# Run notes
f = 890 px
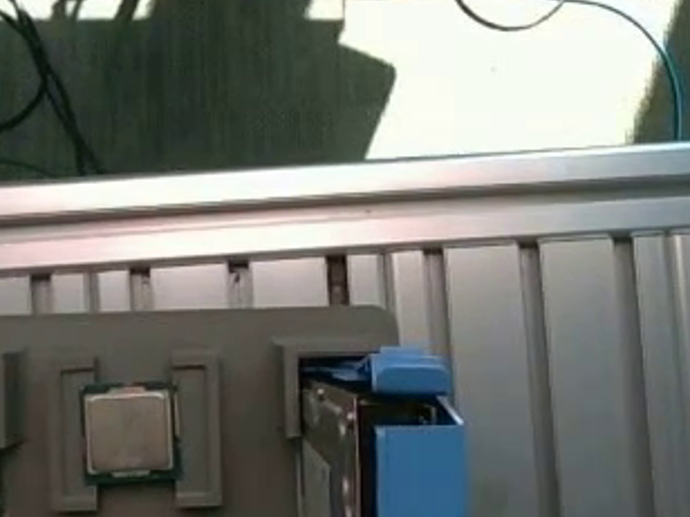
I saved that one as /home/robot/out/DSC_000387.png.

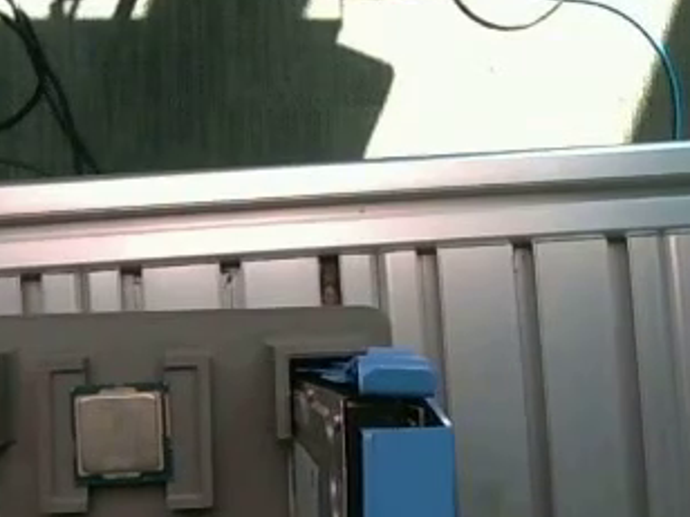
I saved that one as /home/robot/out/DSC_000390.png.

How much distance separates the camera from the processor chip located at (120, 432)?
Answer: 0.333 m or so.
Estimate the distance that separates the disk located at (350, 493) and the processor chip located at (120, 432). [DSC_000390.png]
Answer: That's roughly 0.152 m.
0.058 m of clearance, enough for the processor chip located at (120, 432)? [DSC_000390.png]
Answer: yes
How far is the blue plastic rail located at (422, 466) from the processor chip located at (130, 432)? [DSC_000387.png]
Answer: I get 0.162 m.
